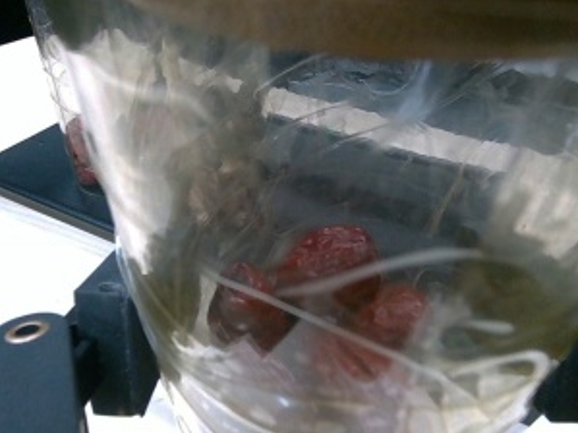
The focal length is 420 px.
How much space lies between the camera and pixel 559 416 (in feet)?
0.237

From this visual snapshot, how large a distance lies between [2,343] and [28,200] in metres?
0.271

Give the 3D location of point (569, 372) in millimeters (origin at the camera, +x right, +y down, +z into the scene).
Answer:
(47, 26, 70)

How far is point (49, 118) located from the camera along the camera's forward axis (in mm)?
402

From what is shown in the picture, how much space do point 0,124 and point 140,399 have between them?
413 mm

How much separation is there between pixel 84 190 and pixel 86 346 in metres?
0.257

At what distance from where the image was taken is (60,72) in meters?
0.240

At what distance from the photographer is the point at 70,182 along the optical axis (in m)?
0.304

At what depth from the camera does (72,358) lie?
0.057 meters

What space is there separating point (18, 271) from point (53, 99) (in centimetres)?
10.9

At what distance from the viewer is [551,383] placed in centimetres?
7.2

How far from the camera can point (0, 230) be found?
0.279 m

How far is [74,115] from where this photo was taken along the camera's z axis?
0.848 ft

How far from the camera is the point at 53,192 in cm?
29.3

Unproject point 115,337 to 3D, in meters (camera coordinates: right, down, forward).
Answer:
(-0.029, 0.020, 0.069)

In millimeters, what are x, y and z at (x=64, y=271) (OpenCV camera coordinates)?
(-138, 34, 256)
